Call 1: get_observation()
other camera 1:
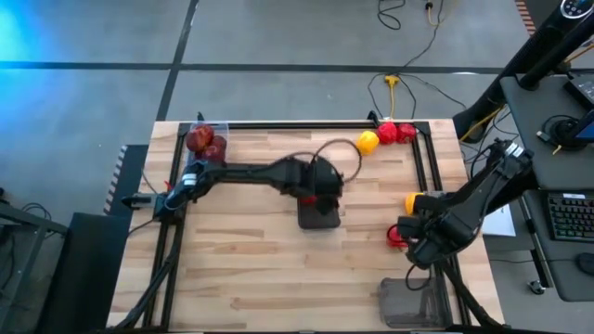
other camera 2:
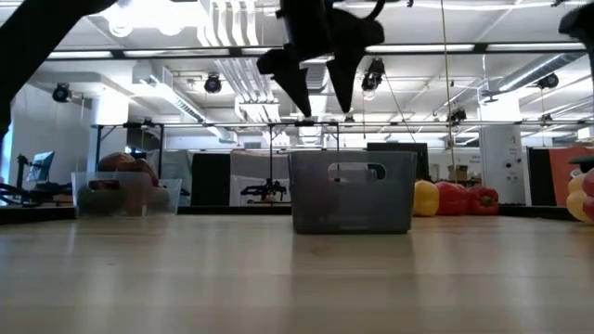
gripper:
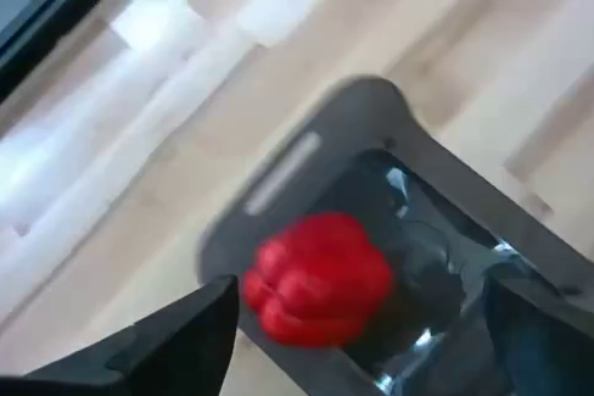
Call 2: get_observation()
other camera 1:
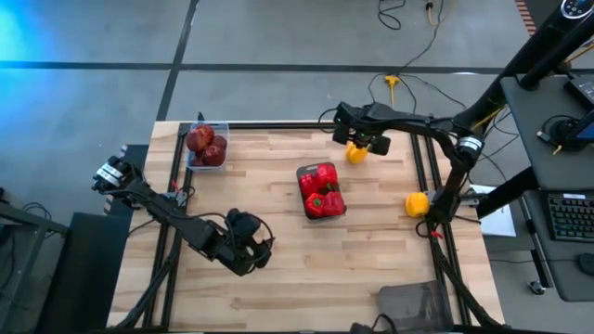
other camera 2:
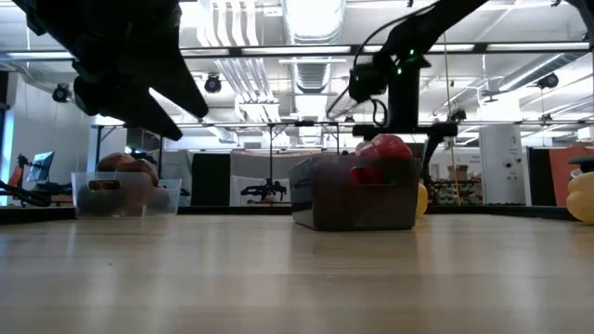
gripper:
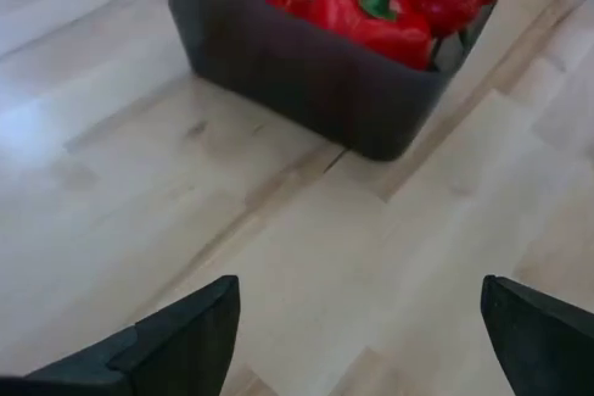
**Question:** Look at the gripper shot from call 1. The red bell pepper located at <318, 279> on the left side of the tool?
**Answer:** yes

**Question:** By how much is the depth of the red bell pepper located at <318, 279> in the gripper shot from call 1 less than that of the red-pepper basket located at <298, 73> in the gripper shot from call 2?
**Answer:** 45 millimetres

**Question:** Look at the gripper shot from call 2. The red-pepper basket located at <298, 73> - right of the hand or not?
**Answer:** no

